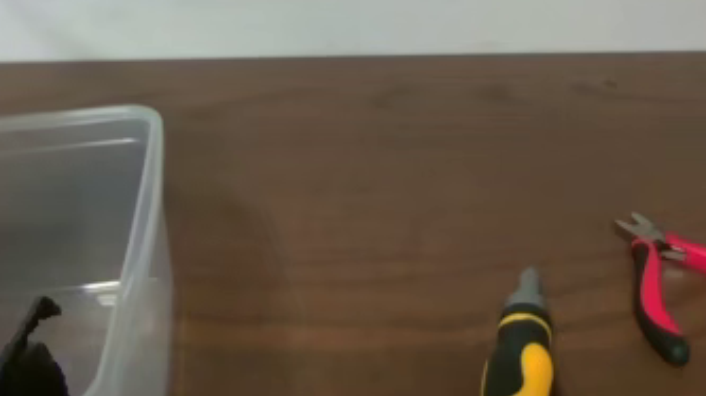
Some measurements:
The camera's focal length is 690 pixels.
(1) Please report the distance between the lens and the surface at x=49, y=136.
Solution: It's 30.9 cm away.
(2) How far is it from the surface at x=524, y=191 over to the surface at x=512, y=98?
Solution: Around 12.7 cm.
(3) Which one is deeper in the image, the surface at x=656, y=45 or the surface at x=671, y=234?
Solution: Looks like the surface at x=656, y=45.
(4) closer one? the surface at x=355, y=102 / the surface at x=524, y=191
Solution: The surface at x=524, y=191 is nearer.
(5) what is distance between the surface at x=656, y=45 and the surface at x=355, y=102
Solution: They're about 28.1 cm apart.
